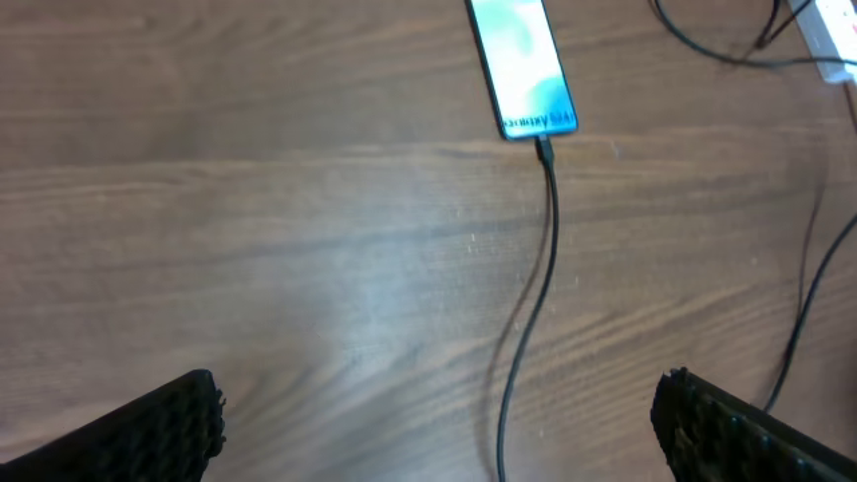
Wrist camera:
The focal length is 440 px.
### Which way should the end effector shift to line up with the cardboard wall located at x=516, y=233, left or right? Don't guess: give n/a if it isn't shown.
n/a

